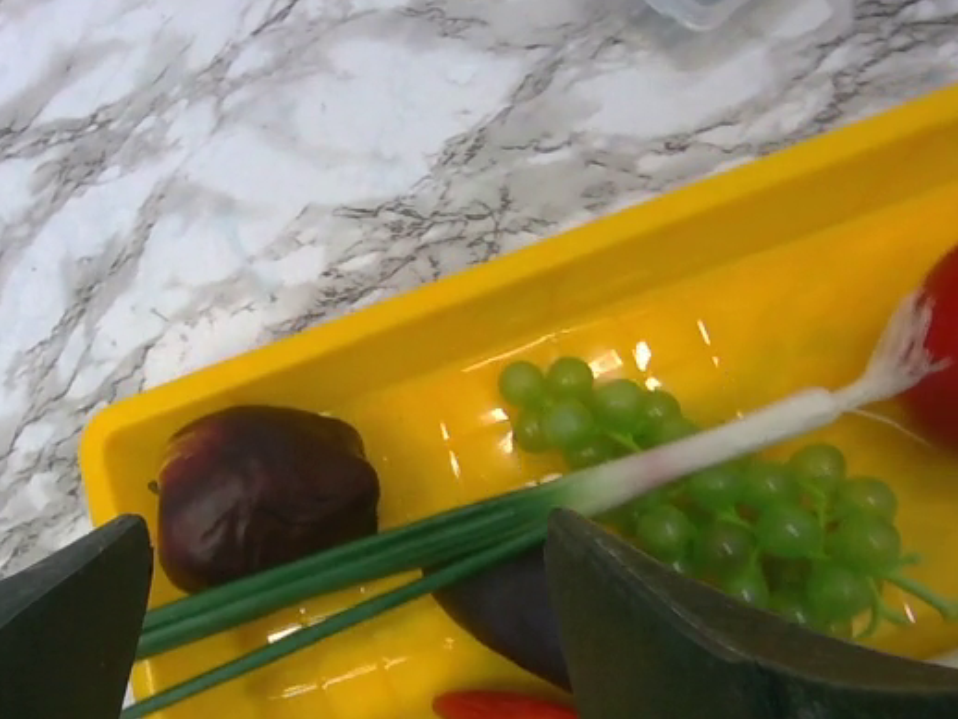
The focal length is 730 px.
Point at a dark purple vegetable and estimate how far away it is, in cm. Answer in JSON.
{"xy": [265, 487], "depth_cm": 24.8}
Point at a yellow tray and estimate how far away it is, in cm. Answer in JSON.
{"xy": [746, 287], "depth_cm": 28.8}
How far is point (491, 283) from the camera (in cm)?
25.0
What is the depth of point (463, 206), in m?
0.321
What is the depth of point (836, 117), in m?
0.295
